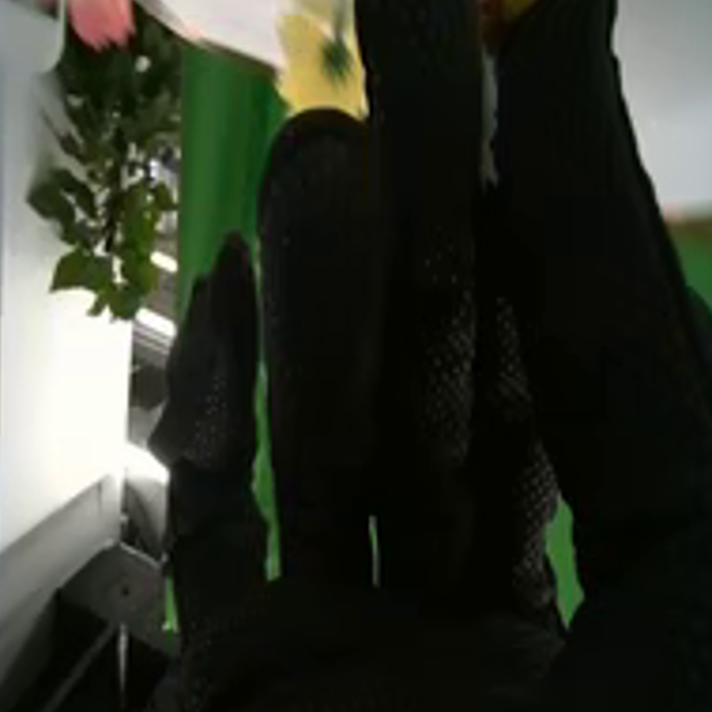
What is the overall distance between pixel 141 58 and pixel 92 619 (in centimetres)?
218.7

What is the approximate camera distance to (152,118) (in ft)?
8.417

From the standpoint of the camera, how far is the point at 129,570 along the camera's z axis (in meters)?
3.317

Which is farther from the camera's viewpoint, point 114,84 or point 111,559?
point 111,559

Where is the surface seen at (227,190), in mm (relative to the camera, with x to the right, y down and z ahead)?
(-365, -266, 1230)

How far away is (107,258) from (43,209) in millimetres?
349

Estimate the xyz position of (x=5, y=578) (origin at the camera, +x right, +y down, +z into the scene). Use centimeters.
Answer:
(-218.6, 78.2, 266.8)

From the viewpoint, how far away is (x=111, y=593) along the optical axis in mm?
3145

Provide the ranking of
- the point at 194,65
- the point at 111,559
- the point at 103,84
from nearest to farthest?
1. the point at 194,65
2. the point at 103,84
3. the point at 111,559

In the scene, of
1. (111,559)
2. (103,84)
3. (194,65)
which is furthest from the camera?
(111,559)

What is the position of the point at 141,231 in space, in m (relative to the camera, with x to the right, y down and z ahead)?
(-1.357, -0.442, 2.723)

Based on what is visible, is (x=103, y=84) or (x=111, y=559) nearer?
(x=103, y=84)

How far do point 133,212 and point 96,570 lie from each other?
1.663m

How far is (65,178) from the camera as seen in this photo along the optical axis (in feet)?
8.172

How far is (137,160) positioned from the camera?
2674 mm

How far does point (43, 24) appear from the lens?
2.142 meters

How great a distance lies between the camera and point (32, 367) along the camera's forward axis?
2.594 metres

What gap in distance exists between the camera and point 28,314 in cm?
250.6

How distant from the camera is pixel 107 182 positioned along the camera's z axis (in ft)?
8.509

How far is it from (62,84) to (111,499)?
183.6cm

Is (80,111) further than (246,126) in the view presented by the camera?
Yes

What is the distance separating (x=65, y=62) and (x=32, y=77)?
16.8 centimetres

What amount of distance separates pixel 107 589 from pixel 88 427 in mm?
693
